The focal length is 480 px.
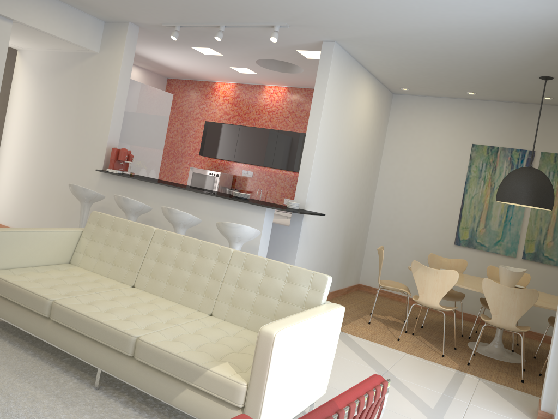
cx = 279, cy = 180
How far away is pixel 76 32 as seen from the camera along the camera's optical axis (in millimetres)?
6230

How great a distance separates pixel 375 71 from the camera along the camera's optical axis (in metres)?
6.59

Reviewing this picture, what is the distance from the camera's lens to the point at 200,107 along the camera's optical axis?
962cm

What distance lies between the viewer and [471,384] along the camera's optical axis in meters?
4.33

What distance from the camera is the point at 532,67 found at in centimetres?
525

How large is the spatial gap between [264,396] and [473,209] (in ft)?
18.0

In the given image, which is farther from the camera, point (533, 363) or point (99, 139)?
point (99, 139)

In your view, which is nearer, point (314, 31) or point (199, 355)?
point (199, 355)

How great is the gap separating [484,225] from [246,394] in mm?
5454

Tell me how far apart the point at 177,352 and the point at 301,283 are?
950 mm

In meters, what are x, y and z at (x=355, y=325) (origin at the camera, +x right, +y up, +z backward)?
(0.88, -1.67, -5.58)

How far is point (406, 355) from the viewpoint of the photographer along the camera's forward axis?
4.82m

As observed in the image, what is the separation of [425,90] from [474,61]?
1718 millimetres

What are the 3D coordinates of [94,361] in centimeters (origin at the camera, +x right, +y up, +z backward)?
(-114, -112, -298)

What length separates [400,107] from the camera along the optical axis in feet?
25.2

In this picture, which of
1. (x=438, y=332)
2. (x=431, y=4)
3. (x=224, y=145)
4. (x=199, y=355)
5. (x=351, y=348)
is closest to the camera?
(x=199, y=355)

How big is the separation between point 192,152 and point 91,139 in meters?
3.23

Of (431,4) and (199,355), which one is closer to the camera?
(199,355)

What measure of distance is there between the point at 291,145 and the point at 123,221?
4.41m

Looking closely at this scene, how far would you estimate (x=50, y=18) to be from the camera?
19.3 ft

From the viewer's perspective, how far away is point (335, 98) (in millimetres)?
5844

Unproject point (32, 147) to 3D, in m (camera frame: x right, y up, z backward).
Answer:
(-3.62, 0.50, -7.09)

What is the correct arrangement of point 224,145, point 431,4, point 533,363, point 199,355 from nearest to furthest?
point 199,355 < point 431,4 < point 533,363 < point 224,145
